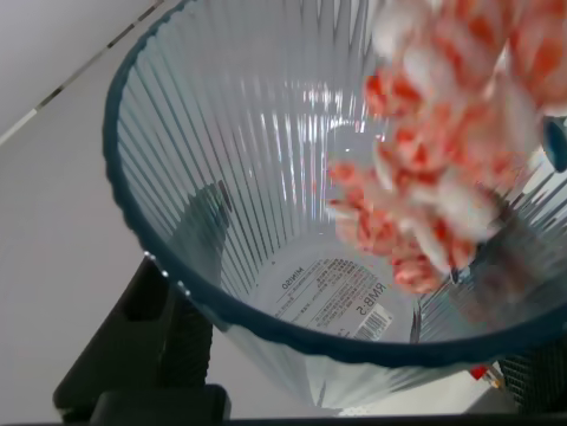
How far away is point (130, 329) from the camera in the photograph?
0.076 metres

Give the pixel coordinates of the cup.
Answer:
(376, 178)

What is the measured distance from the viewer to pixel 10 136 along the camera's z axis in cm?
43.8

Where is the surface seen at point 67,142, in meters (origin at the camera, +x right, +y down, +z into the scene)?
(-0.236, -0.077, 0.433)

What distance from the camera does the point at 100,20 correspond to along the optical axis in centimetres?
37.2

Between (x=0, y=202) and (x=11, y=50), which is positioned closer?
(x=11, y=50)

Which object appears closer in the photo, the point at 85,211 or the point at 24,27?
the point at 24,27

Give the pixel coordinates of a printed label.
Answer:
[340,301]

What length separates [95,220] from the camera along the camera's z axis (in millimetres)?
433

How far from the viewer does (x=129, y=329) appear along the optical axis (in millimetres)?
76

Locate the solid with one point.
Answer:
(447,166)

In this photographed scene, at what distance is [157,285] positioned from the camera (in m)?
0.086

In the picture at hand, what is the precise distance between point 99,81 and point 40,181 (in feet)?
0.420

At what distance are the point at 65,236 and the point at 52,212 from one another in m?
0.030

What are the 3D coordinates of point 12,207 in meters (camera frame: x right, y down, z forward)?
(-0.294, -0.006, 0.433)

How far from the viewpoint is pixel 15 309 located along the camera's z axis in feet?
1.390

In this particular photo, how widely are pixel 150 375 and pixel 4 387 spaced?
0.466m

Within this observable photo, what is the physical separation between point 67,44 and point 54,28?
1.9cm

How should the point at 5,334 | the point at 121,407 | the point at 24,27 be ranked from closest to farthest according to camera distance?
the point at 121,407
the point at 24,27
the point at 5,334

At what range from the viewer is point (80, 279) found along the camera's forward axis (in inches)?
16.95
